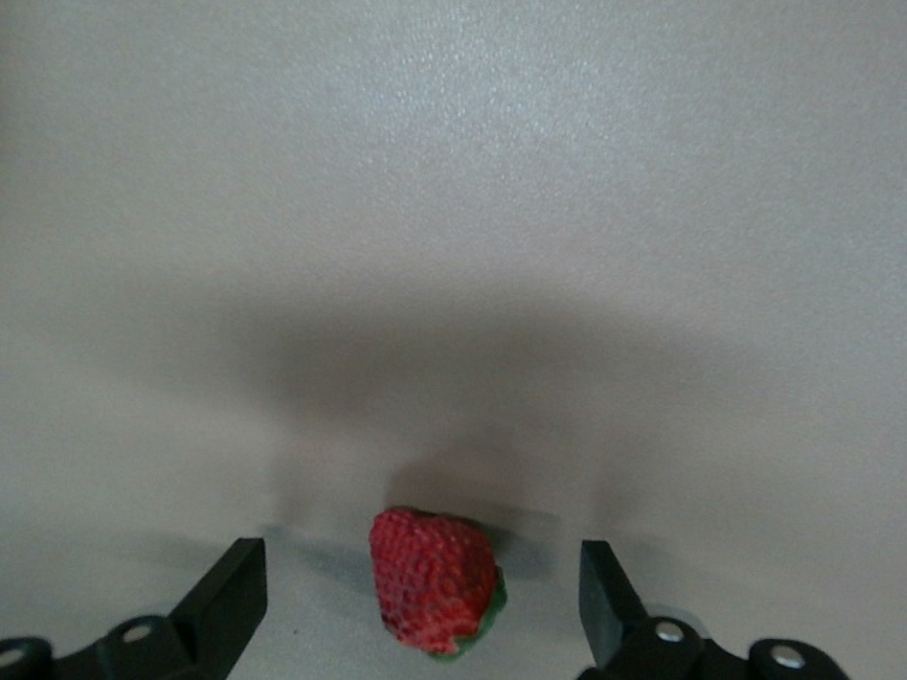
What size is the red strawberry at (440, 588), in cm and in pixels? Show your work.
Real size ≈ 3.4 cm
Edge pixels: (425, 513), (453, 653)
Size in pixels = √((453 − 425)² + (653 − 513)²) = 143 px
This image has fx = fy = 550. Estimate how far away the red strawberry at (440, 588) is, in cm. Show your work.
Distance from the camera = focal length × real size ÷ size in pixels = 550 × 3.4 ÷ 143 = 13.1 cm
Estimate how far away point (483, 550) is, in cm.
14.0
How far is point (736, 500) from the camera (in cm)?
14.8
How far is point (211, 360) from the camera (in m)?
0.144
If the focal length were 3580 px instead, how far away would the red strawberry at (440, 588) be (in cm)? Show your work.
Distance from the camera = focal length × real size ÷ size in pixels = 3580 × 3.4 ÷ 143 = 85.1 cm
